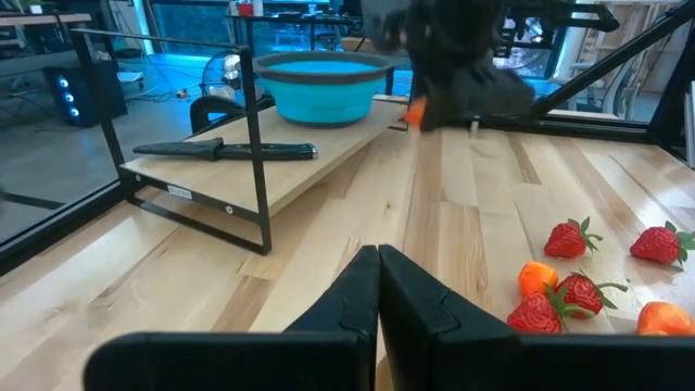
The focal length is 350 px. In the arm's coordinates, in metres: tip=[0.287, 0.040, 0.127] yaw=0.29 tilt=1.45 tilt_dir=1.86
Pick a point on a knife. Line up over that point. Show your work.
Knife: at (211, 150)
Going straight down, the gripper lands: below the picture
Error right in the picture ≈ -0.166 m
Error up in the picture ≈ 0.284 m
Picture right, in the arm's axes = (cos(yaw), sin(yaw)) = (cos(0.29), sin(0.29)) = (0.958, 0.286)
Picture up, in the arm's axes = (-sin(yaw), cos(yaw)) = (-0.286, 0.958)
Move = error right × picture right + error up × picture up = -0.166 × (0.958, 0.286) + 0.284 × (-0.286, 0.958) = (-0.240, 0.225) m
Target = tip + move = (0.287, 0.040) + (-0.240, 0.225) = (0.047, 0.265) m
Length of the move = √((-0.240)² + 0.225²) = 0.329 m
Already lined up (within 0.02 m)? 0.329 ≥ 0.02, so no
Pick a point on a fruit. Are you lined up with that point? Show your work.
Fruit: at (568, 243)
Going straight down, the gripper lands: below the picture
Error right in the picture ≈ 0.196 m
Error up in the picture ≈ 0.185 m
Picture right, in the arm's axes = (cos(yaw), sin(yaw)) = (cos(0.29), sin(0.29)) = (0.958, 0.286)
Picture up, in the arm's axes = (-sin(yaw), cos(yaw)) = (-0.286, 0.958)
Move = error right × picture right + error up × picture up = 0.196 × (0.958, 0.286) + 0.185 × (-0.286, 0.958) = (0.135, 0.233) m
Target = tip + move = (0.287, 0.040) + (0.135, 0.233) = (0.422, 0.273) m
Length of the move = √(0.135² + 0.233²) = 0.269 m
Lined up (within 0.02 m)? 0.269 ≥ 0.02, so no
